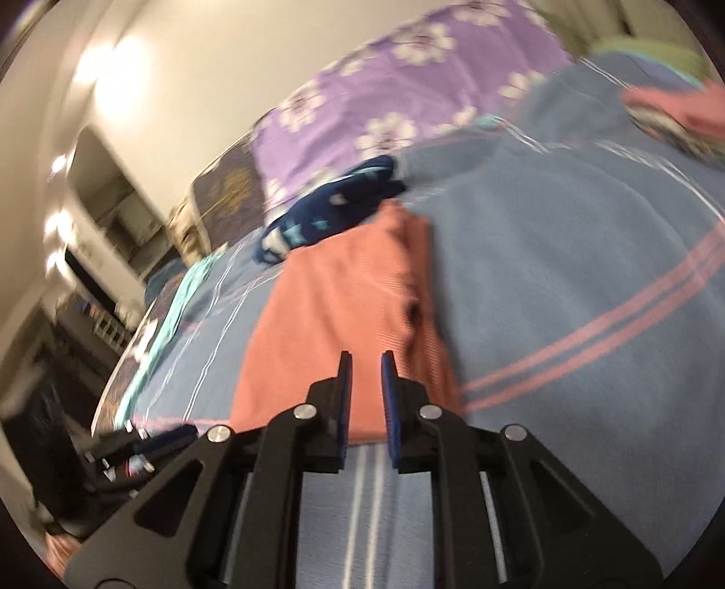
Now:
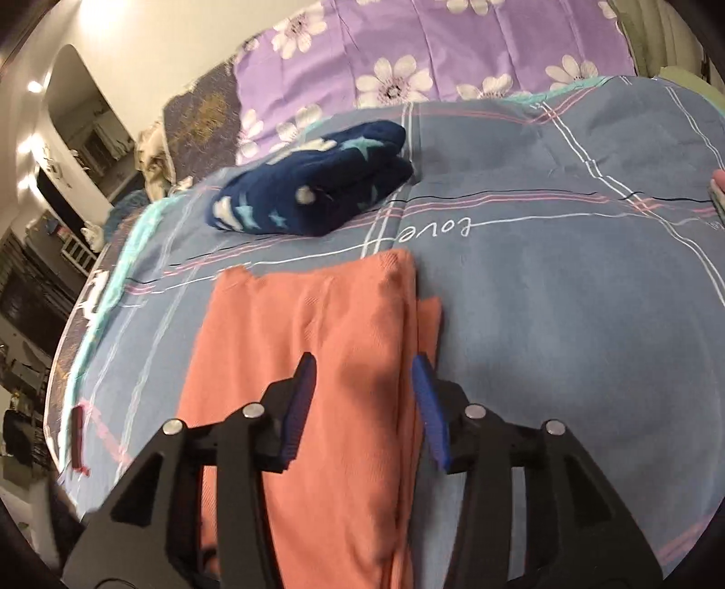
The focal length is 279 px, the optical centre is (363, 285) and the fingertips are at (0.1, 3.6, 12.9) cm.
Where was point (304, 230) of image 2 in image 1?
[341, 224]
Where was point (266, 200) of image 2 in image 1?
[309, 213]
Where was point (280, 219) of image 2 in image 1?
[322, 222]
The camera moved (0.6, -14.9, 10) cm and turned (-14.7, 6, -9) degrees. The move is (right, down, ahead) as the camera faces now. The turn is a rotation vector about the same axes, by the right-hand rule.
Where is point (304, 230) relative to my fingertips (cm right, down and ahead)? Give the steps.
In image 1: (341, 224)
Lens distortion: small
Corrected for the turn = (341, 224) rotated by (14.7, -6, 9) degrees = (325, 136)
Disparity in y = 136 - 230 = -94 px
Pixels from centre = 136 - 285 = -149 px
Depth = (focal length * move down - pixels from centre * move ahead) / disparity = (279 * (-14.9) - (-149) * 10) / (-94) = (-4157.1 - (-1490)) / (-94) = -2667.1 / (-94) = 28.4 cm
Right of the camera: about -6.2 cm
Down from the camera: about -5.7 cm
Offset = (right, down, depth) - fingertips = (-6.2, -5.7, 28.4) - (0.1, 3.6, 12.9) = (-6.3, -9.3, 15.5) cm
Is that point where the fingertips would close? no
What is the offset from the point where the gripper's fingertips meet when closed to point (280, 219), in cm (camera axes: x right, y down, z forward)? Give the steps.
In image 1: (322, 222)
Lens distortion: small
Corrected for the turn = (322, 222) rotated by (14.7, -6, 9) degrees = (304, 129)
Disparity in y = 129 - 219 = -90 px
Pixels from centre = 129 - 285 = -156 px
Depth = (focal length * move down - pixels from centre * move ahead) / disparity = (279 * (-14.9) - (-156) * 10) / (-90) = (-4157.1 - (-1560)) / (-90) = -2597.1 / (-90) = 28.9 cm
Right of the camera: about -9.0 cm
Down from the camera: about -7.2 cm
Offset = (right, down, depth) - fingertips = (-9.0, -7.2, 28.9) - (0.1, 3.6, 12.9) = (-9.1, -10.8, 16.0) cm
Is that point where the fingertips would close? no
